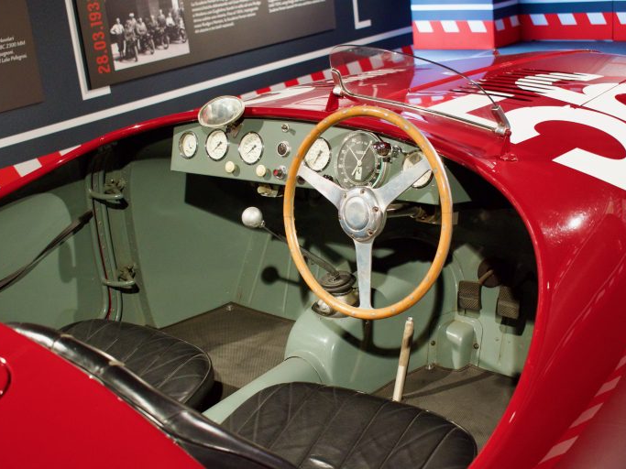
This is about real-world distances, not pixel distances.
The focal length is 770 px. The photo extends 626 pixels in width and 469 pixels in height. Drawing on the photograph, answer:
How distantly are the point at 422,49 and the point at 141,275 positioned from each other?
7248 mm

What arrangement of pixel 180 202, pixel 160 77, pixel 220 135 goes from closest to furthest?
pixel 220 135 < pixel 180 202 < pixel 160 77

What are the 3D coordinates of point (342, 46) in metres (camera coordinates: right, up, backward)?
(0.10, 0.62, -2.55)

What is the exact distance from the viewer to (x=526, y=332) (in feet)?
9.21

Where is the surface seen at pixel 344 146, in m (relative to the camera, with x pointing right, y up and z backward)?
(0.09, 0.26, -2.29)

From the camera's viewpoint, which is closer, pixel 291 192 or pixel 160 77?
pixel 291 192

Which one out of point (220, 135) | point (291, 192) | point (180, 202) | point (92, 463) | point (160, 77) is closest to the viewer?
point (92, 463)

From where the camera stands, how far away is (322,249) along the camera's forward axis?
326 cm

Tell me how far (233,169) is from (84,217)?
2.27ft

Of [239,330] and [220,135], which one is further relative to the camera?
[239,330]

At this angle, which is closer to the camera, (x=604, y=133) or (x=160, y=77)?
(x=604, y=133)

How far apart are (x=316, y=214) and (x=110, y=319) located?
3.08 ft

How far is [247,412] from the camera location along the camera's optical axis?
2.20 meters

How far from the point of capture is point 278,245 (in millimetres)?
3431

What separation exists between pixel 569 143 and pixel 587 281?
521mm

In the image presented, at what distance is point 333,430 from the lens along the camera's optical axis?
2087mm

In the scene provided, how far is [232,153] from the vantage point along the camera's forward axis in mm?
2718

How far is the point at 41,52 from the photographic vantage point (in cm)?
482

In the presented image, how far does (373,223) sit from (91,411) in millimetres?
1027

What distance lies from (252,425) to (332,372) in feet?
1.74

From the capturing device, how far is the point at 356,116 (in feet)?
6.94

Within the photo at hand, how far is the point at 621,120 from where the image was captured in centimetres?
232

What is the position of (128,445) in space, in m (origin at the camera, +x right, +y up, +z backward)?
(-0.27, -0.31, -1.13)
